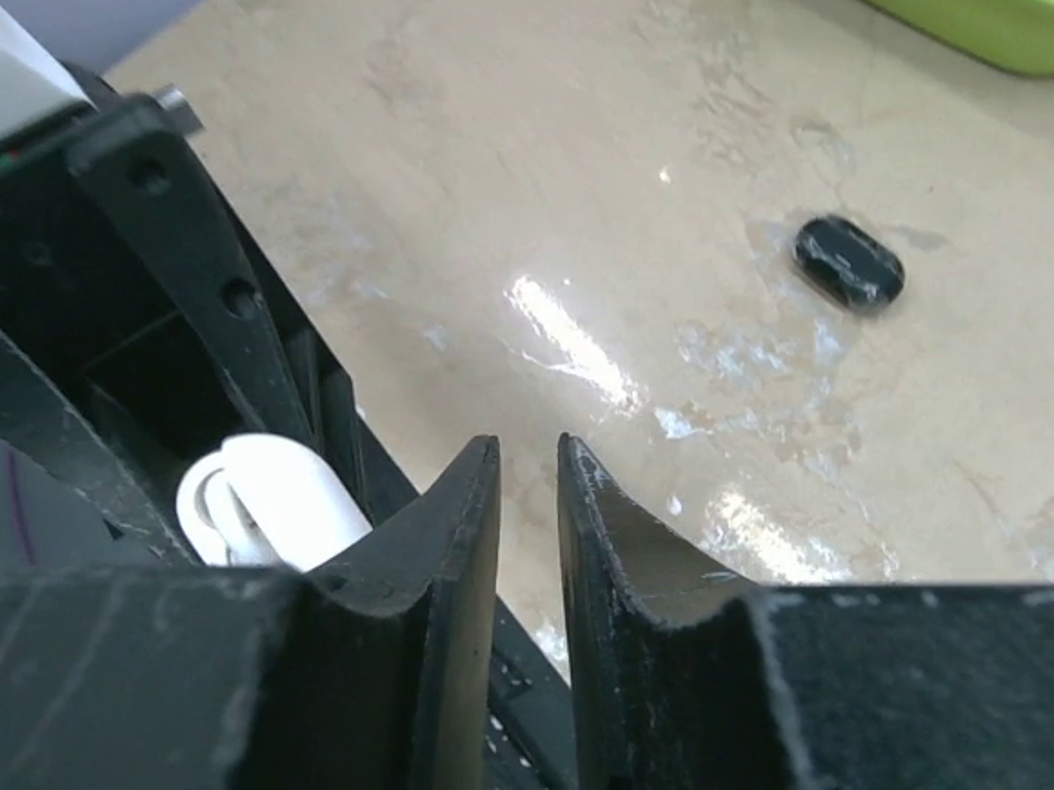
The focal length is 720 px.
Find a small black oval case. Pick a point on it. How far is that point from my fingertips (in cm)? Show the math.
Where the fingertips would meet: pixel (525, 451), depth: about 14.9 cm
Small black oval case: pixel (838, 255), depth: about 40.8 cm
Ahead = object depth - fingertip depth = 40.8 - 14.9 = 25.9 cm
Right of the fingertips: about 17.7 cm
Down from the fingertips: about -8.1 cm
Total distance = sqrt(ahead^2 + right^2 + down^2) = sqrt(25.9^2 + 17.7^2 + (-8.1)^2) = 32.4 cm
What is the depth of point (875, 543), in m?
0.375
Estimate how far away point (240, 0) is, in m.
0.602
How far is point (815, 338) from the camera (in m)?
0.418
